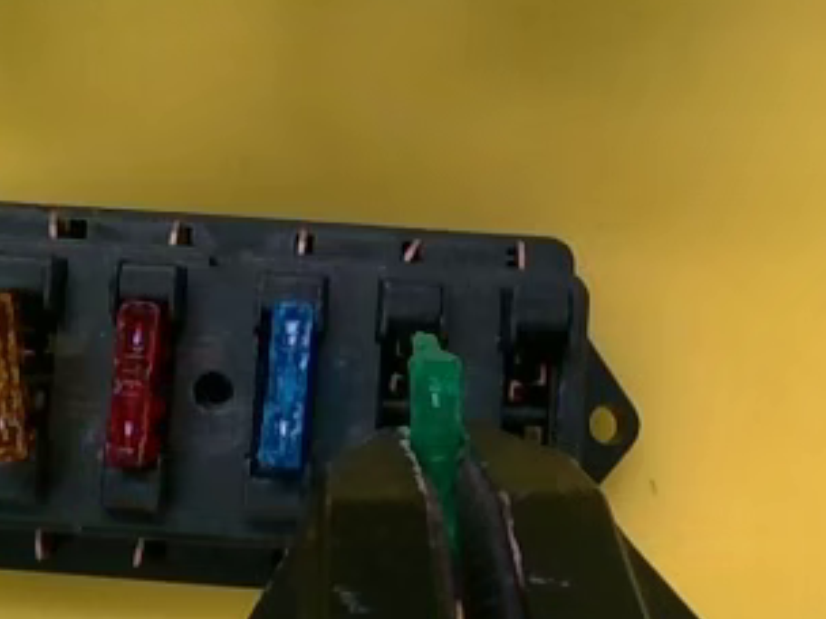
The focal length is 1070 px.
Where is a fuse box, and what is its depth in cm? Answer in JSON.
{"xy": [82, 389], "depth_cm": 12.7}
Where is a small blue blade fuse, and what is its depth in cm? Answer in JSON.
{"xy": [281, 441], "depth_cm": 11.9}
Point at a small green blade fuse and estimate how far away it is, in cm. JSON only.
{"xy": [438, 381], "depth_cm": 9.9}
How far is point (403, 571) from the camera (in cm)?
7.1
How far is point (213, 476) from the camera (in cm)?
12.6
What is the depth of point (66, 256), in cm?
12.8
